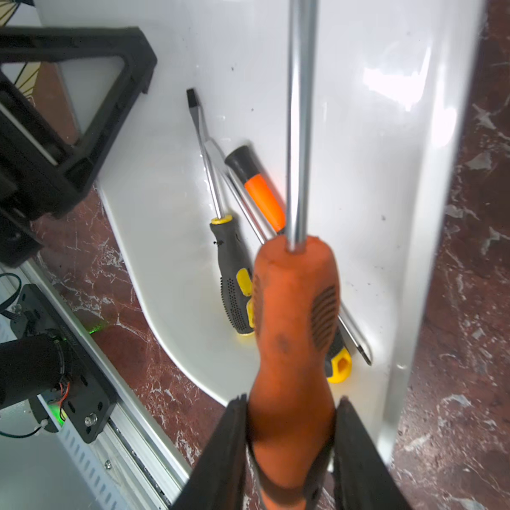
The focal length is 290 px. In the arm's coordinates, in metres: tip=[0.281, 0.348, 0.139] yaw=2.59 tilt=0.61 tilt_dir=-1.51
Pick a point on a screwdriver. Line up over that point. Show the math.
Screwdriver: at (233, 257)
Spot straight below the gripper: (289, 415)
Offset right in the picture ≈ -0.075 m
Offset up in the picture ≈ 0.050 m
Picture right, in the arm's axes = (cos(yaw), sin(yaw)) = (cos(2.59), sin(2.59)) = (-0.852, 0.524)
Picture up, in the arm's axes = (-sin(yaw), cos(yaw)) = (-0.524, -0.852)
Move = offset right * picture right + offset up * picture up = -0.075 * (-0.852, 0.524) + 0.050 * (-0.524, -0.852) = (0.038, -0.082) m
New position = tip + move = (0.281, 0.348) + (0.038, -0.082) = (0.319, 0.266) m
Distance to move = sqrt(0.038^2 + (-0.082)^2) = 0.090 m
Lined up already (within 0.02 m)? 0.090 >= 0.02, so no
